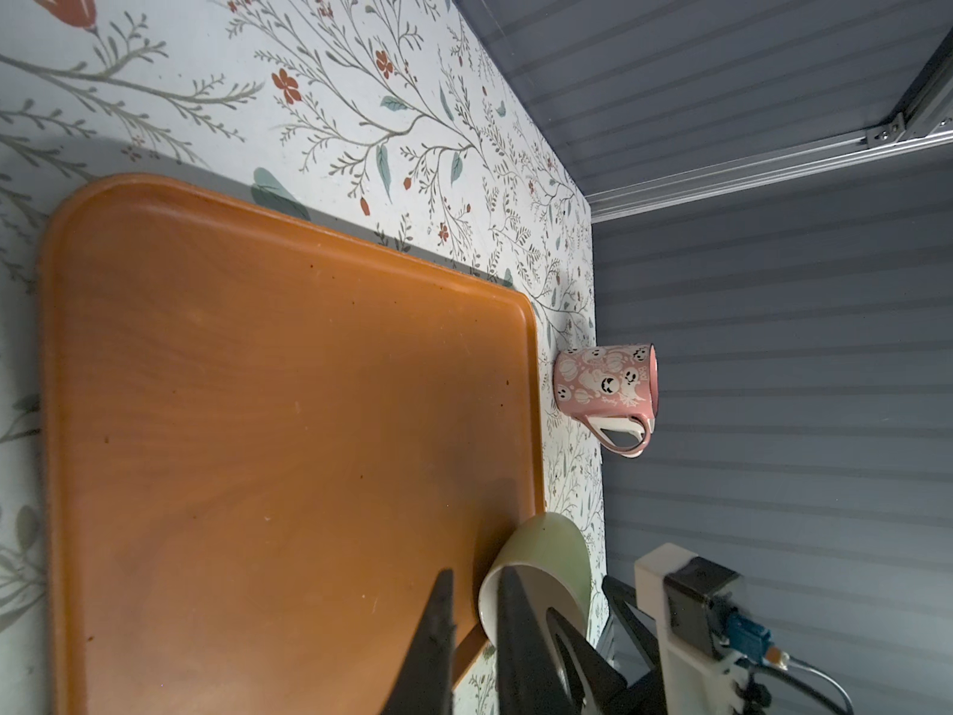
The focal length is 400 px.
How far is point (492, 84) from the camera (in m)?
0.400
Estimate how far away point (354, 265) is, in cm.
22.4
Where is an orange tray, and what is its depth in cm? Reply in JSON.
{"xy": [294, 388], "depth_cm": 18.8}
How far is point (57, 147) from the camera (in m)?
0.123
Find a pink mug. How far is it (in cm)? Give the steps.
Position in the image: (606, 388)
Edge pixels: (557, 404), (657, 399)
Size in the image = √((657 - 557)² + (404 - 399)²) = 100 px
Actual size ≈ 11.8 cm
Depth = focal length × actual size / size in the image = 400 × 11.8 / 100 = 47.2 cm
